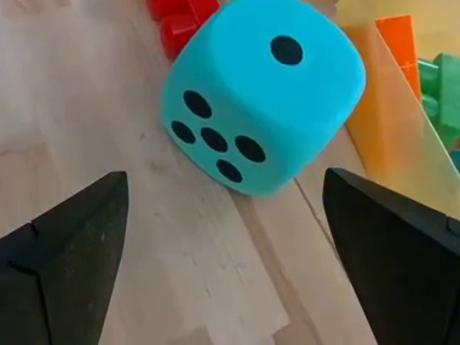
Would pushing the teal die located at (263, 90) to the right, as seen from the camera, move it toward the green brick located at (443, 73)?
Yes
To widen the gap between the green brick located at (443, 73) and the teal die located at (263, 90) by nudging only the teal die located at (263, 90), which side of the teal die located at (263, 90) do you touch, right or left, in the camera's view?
Right
